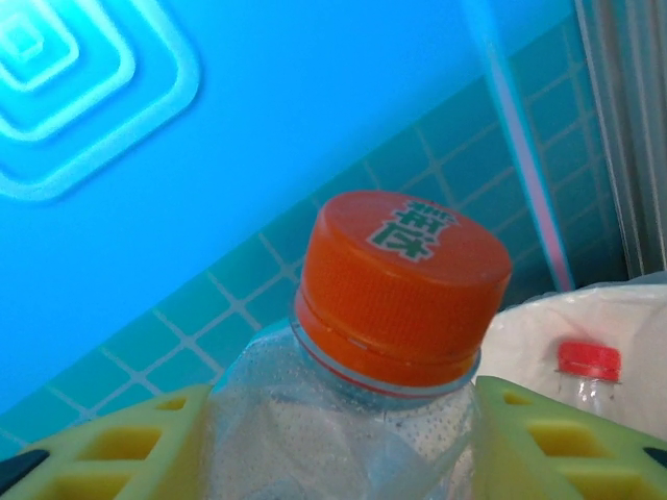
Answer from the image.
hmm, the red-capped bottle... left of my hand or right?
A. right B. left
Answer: A. right
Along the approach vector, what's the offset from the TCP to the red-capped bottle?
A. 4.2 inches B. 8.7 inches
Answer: A. 4.2 inches
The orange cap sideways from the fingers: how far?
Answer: Right by 0.4 inches
